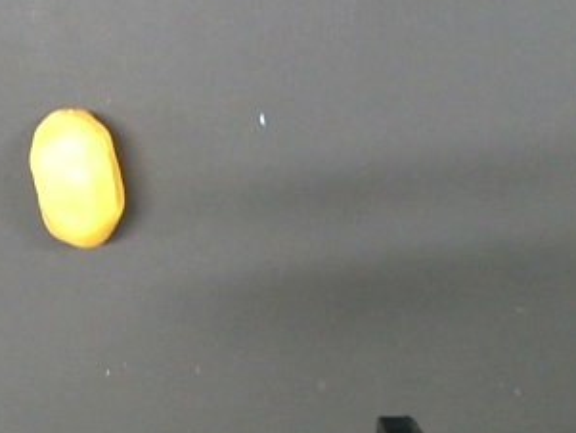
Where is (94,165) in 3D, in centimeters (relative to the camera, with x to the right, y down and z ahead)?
(-12.3, -3.2, 46.1)

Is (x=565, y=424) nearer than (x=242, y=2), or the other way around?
(x=242, y=2)

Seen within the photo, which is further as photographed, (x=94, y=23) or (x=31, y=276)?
(x=31, y=276)

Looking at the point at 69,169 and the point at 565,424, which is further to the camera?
the point at 565,424

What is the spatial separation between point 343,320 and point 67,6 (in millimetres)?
296

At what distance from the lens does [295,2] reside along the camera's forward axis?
1.630 feet

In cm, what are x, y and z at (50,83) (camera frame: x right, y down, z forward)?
(-16.3, -9.1, 49.2)

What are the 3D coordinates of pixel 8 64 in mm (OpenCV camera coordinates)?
(-191, -104, 486)

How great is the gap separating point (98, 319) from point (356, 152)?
0.729ft

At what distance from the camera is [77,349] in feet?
1.774

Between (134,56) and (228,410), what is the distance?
271 mm

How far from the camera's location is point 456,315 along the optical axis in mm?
564

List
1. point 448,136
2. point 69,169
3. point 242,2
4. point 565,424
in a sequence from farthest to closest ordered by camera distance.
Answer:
point 565,424
point 448,136
point 242,2
point 69,169

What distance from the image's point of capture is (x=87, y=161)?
45.9 centimetres

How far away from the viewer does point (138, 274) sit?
1.745 feet

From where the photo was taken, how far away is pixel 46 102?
19.51 inches

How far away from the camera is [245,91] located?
508 mm

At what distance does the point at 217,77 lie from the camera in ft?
1.653

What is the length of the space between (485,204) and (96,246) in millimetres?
275

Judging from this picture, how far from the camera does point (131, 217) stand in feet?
1.710

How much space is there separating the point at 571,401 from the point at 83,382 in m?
0.368

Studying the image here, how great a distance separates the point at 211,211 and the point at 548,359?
0.904 feet

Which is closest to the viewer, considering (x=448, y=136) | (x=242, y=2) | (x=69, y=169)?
(x=69, y=169)
